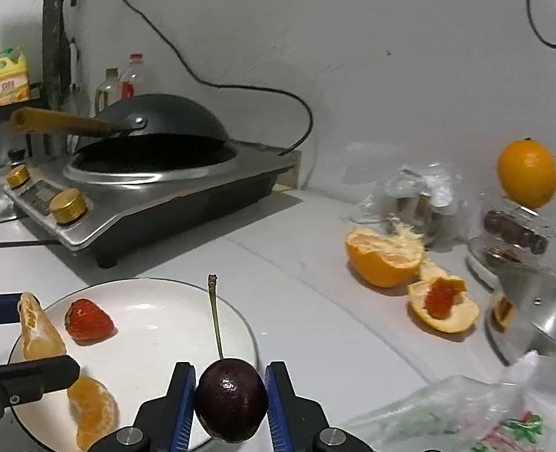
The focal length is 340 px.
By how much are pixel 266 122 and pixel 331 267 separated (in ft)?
1.287

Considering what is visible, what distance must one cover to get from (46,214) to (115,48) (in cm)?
73.5

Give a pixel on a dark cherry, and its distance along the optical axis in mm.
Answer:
[231, 400], 98 mm

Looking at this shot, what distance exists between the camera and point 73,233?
0.965ft

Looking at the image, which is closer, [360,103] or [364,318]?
[364,318]

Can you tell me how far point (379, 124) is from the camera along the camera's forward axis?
589mm

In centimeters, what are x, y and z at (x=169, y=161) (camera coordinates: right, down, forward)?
(-14.6, -9.3, 45.3)

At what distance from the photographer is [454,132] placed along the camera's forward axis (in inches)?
20.64

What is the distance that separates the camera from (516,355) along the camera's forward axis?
27.0cm

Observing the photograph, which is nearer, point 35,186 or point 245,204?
point 35,186

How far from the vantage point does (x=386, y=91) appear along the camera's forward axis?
22.15 inches

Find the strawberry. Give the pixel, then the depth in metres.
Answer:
[88,320], 0.231 metres

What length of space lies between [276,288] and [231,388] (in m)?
0.264

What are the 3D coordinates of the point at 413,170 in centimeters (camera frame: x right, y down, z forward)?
(20.7, -8.9, 49.1)

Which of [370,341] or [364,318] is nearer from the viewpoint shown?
[370,341]

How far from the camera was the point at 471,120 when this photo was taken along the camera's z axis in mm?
501

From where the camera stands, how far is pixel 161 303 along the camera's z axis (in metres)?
0.282

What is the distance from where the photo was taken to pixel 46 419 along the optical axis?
15.7 cm

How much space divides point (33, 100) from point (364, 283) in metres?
1.093
